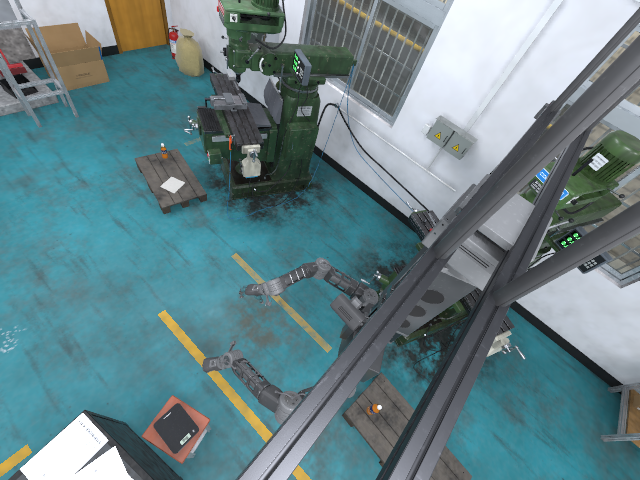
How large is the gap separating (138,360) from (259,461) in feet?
8.859

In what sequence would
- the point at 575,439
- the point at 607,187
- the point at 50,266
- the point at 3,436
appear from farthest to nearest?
1. the point at 575,439
2. the point at 50,266
3. the point at 3,436
4. the point at 607,187

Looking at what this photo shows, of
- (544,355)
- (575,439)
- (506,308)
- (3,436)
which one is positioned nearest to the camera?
(506,308)

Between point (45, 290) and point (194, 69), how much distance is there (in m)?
3.885

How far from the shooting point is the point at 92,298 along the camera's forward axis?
8.898ft

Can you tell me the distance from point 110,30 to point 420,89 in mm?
4760

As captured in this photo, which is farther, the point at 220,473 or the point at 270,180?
the point at 270,180

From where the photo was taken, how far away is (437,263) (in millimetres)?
601

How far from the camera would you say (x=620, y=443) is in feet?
10.090

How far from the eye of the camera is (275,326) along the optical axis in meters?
2.947

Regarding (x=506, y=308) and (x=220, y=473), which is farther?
(x=220, y=473)

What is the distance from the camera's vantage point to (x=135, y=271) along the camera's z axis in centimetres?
293.9

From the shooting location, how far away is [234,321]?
2.884m

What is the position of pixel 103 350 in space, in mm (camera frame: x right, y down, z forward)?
(-1789, 913, 2505)

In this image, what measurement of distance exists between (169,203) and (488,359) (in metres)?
3.859

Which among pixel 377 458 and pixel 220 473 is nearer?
pixel 220 473

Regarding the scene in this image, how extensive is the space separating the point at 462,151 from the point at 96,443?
3.563 m

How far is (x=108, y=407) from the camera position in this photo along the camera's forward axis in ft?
7.550

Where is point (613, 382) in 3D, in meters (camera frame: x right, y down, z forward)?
(3.278, 1.591, 3.385)

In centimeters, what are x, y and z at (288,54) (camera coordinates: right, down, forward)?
(-28.5, -167.8, 274.2)

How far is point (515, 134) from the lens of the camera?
9.063 ft

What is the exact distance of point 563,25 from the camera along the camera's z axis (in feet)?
7.248

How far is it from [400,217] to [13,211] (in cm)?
428.9
